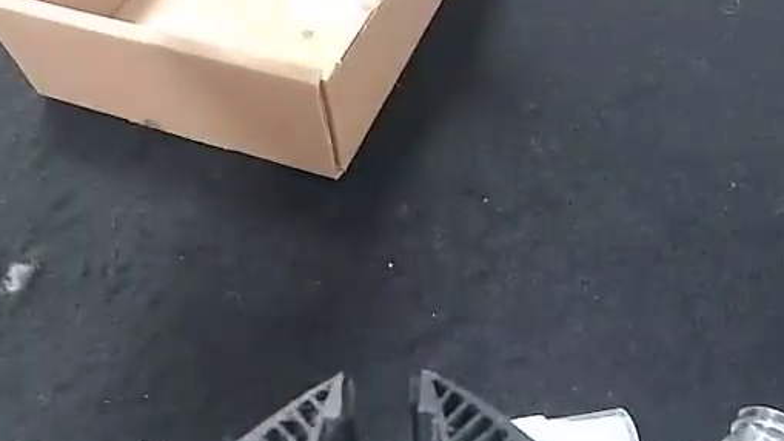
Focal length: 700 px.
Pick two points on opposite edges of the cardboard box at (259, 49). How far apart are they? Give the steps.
Actual size ≈ 16.5 cm
Edges: (6, 49), (413, 49)
Size in the image = 413 - 6 = 407 px
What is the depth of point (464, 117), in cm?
28.6
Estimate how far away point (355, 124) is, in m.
0.270
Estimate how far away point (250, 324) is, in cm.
24.4
